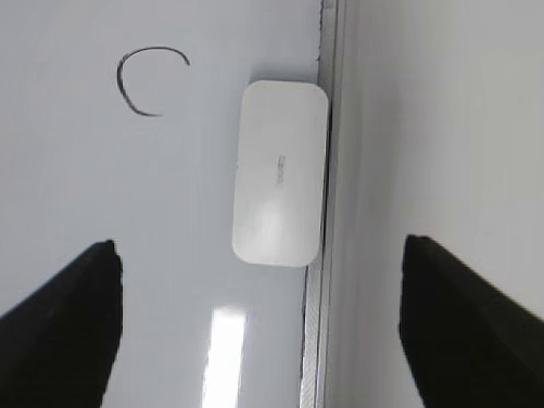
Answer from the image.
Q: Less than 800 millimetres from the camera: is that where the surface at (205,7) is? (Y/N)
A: Y
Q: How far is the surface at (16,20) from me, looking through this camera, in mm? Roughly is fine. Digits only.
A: 409
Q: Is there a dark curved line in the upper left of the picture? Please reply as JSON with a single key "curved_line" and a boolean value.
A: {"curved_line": true}
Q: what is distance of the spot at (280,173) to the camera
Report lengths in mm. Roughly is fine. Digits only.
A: 398
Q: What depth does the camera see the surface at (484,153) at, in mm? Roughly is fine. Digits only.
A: 402
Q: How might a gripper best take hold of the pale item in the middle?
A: Gently, by its two long sides.
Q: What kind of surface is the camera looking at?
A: It's a smooth, pale grey surface with a light reflection on it and a narrow strip running along it.
